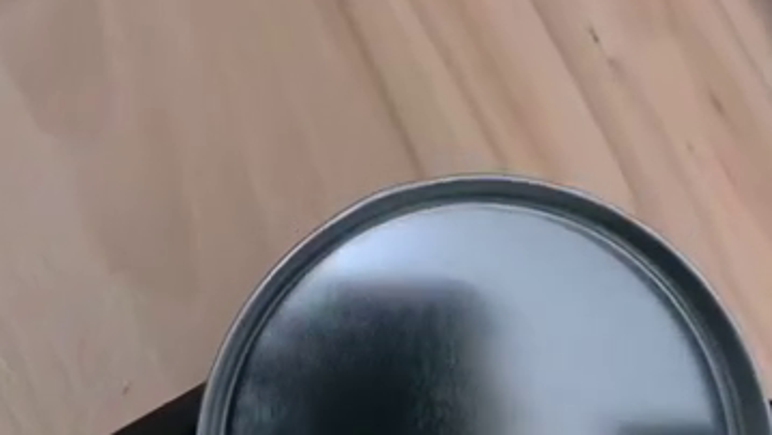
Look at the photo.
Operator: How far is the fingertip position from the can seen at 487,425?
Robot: The gap is 27 mm.
